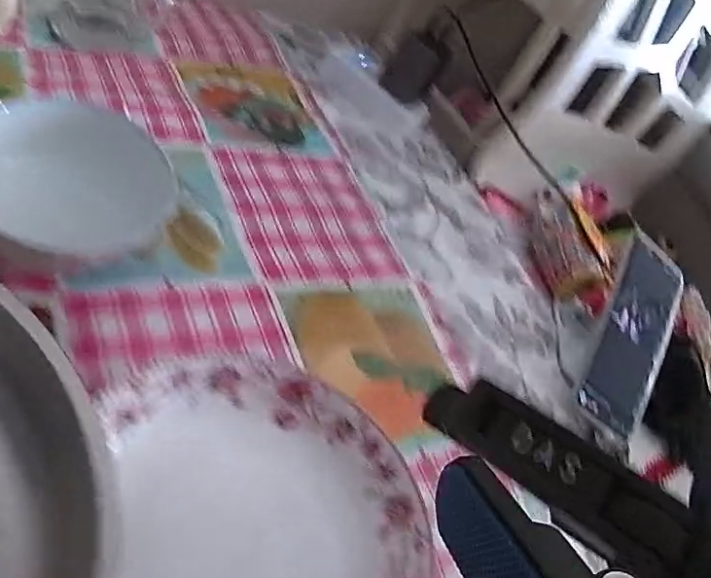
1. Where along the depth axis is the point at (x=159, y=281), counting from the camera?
318 millimetres
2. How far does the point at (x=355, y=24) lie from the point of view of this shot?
735 millimetres
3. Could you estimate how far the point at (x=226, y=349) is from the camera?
312 millimetres
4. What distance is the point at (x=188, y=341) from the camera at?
303 millimetres
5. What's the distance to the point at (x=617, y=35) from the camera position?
524 millimetres
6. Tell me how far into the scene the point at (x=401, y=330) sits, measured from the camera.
396 millimetres
